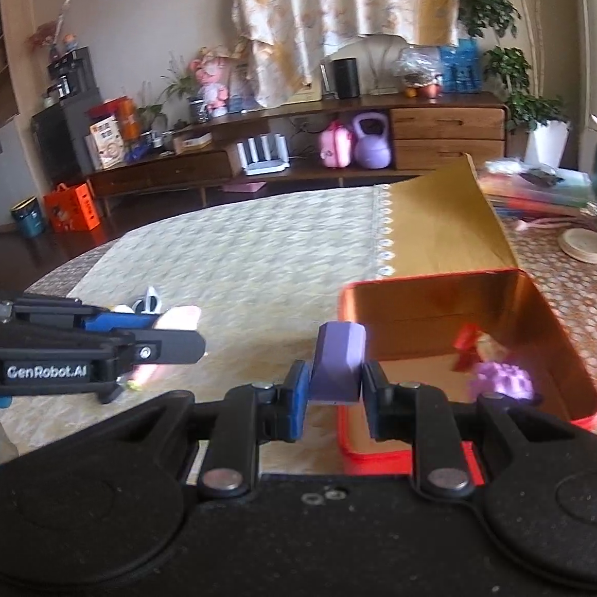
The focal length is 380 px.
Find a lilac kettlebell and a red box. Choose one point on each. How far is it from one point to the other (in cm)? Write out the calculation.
Lilac kettlebell: pixel (371, 152), depth ≈ 169.9 cm
Red box: pixel (68, 207), depth ≈ 212.8 cm
Offset across the image ≈ 200.7 cm
Depth offset = 212.8 - 169.9 = 42.9 cm
Total distance = √(offset across the image² + depth offset²) = √(200.7² + 42.9²) = 205.2 cm
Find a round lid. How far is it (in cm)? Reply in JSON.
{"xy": [583, 245], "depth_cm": 45.7}
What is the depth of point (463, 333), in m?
0.331
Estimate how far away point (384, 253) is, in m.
0.513
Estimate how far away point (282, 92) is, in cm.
184.2
